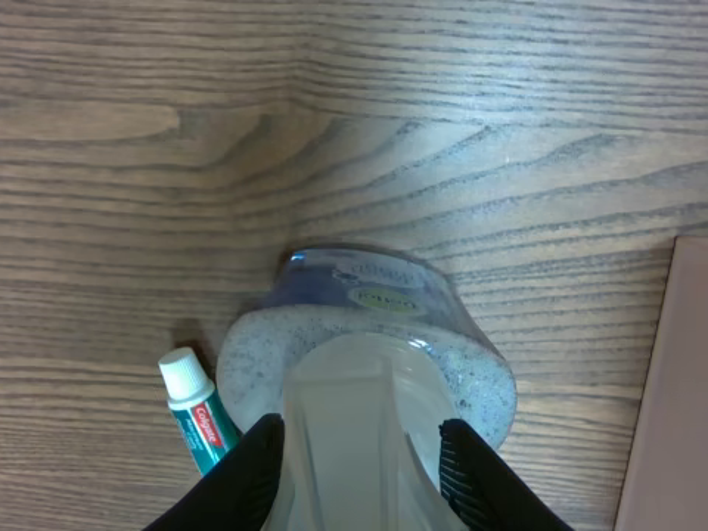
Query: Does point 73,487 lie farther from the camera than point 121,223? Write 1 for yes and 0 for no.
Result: 1
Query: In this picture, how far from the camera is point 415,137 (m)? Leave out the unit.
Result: 0.204
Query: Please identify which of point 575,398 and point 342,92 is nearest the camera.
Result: point 342,92
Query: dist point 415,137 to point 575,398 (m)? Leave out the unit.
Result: 0.150
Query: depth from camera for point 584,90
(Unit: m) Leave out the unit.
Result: 0.196
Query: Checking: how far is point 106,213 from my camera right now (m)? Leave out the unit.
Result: 0.219
